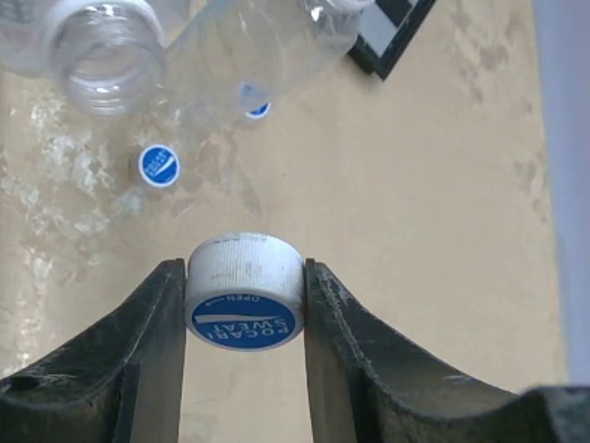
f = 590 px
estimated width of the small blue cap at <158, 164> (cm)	2.7
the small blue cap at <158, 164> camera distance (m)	0.387
